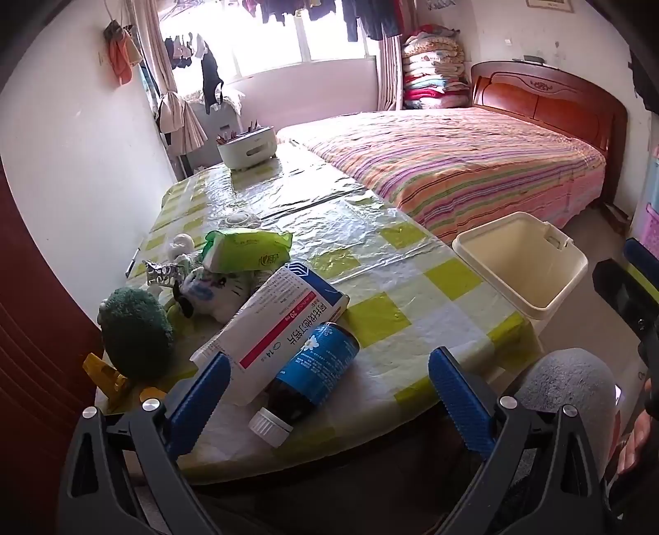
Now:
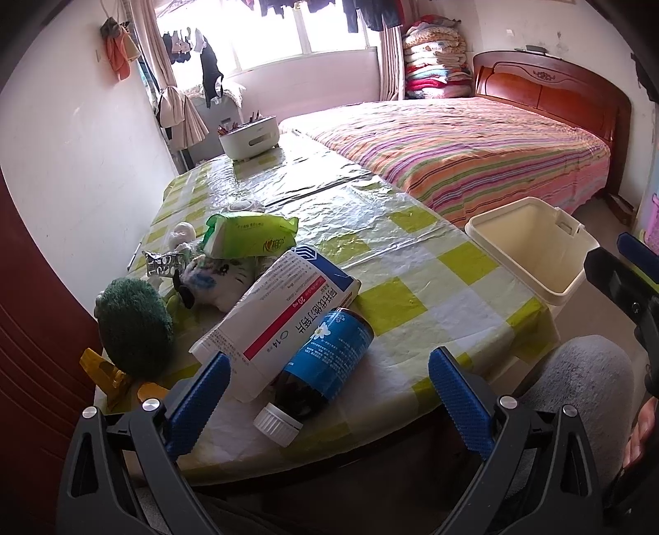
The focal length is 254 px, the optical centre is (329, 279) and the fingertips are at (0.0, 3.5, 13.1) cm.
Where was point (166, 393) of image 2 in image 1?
[166, 394]
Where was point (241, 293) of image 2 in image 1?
[237, 306]
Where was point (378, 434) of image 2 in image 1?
[362, 438]
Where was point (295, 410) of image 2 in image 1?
[286, 414]
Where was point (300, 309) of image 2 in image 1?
[291, 322]
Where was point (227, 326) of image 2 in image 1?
[224, 337]
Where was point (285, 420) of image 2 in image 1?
[277, 423]
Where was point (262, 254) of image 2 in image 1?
[258, 268]
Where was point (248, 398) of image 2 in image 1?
[244, 402]
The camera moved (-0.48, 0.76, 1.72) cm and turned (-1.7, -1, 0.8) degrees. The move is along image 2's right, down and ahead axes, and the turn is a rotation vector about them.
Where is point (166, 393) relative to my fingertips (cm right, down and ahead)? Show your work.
In image 1: (166, 394)
Lens distortion: too large to triangulate
Depth by eye ~ 17.4 cm
Right of the camera ~ -14.5 cm
Down from the camera ~ 10.2 cm
Offset = (right, down, depth) - fingertips = (-14.5, 10.2, 17.4) - (0.0, 3.5, 13.1) = (-14.5, 6.7, 4.3) cm
Between the fingers? no
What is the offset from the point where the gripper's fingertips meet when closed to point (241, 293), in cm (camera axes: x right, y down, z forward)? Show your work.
In image 1: (237, 306)
Lens distortion: small
With the camera's turn undone = (237, 306) rotated by (1.7, 1, -0.8) degrees = (243, 299)
Parallax in y = 299 - 293 = 6 px, too small to triangulate
Depth by eye ~ 26.0 cm
Right of the camera ~ -9.5 cm
Down from the camera ~ 1.5 cm
Offset = (right, down, depth) - fingertips = (-9.5, 1.5, 26.0) - (0.0, 3.5, 13.1) = (-9.5, -2.0, 12.9) cm
Between the fingers? no
